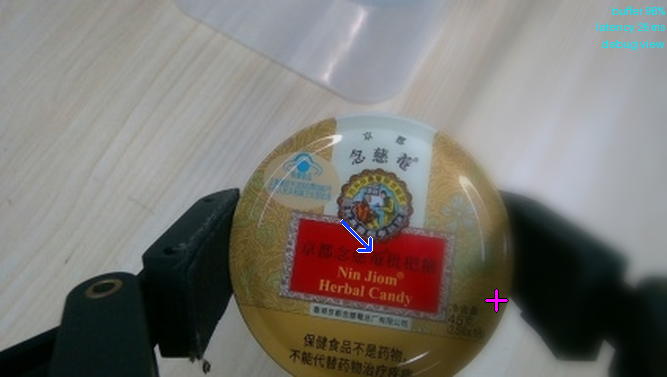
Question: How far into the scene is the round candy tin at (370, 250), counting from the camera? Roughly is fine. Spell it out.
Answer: Eight centimetres.

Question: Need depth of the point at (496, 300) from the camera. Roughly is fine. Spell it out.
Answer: Seven centimetres.

